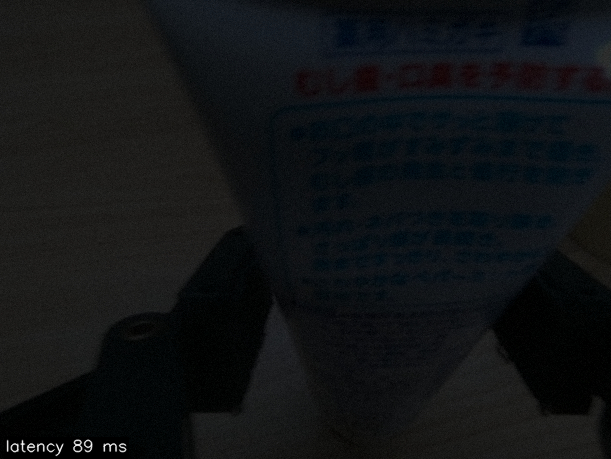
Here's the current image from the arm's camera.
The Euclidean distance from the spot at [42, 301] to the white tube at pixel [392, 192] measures 19.0 cm.
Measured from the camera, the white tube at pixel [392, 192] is 4.6 cm away.
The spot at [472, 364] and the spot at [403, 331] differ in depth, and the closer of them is the spot at [403, 331].
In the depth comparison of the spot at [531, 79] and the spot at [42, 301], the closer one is the spot at [531, 79].
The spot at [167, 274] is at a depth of 19.3 cm.
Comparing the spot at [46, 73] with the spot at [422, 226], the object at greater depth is the spot at [46, 73].
